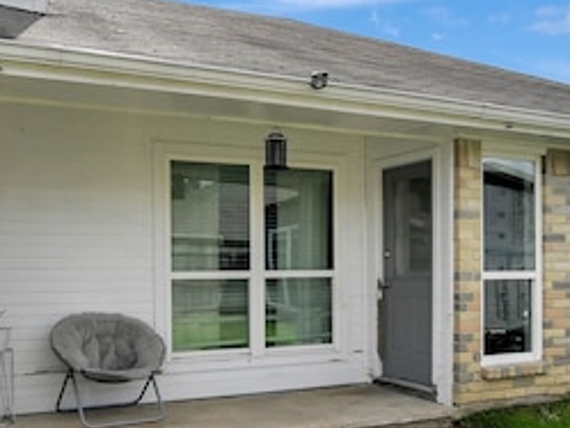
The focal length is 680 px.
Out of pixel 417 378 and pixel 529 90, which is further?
pixel 529 90

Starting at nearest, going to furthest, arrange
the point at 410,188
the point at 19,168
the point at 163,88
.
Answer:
the point at 163,88 → the point at 19,168 → the point at 410,188

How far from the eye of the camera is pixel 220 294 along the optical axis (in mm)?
6398

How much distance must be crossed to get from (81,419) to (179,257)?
174 centimetres

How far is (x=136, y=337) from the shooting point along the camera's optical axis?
5687 millimetres

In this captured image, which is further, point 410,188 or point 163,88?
point 410,188

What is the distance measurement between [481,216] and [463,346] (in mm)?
1172

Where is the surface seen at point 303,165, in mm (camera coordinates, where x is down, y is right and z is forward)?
(-457, 167, 6809)

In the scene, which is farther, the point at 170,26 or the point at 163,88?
the point at 170,26

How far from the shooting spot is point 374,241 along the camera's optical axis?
23.2 feet

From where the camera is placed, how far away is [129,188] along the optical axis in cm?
603

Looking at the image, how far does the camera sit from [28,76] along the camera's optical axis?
4199mm

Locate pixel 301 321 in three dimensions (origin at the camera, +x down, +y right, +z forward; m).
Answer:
(1.09, 0.15, 6.76)

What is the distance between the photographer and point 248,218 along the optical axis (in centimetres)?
654

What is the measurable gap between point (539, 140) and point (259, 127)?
8.42 feet

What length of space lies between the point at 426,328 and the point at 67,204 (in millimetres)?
3459

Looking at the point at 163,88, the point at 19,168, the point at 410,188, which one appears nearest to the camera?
the point at 163,88

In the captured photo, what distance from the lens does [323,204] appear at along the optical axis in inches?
274

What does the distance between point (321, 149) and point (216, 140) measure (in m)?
1.13

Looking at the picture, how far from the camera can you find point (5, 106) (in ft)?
18.4

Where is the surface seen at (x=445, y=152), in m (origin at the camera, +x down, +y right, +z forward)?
(-0.52, 1.40, 6.14)

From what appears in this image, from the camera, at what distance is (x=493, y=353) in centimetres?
622

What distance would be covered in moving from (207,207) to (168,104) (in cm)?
151
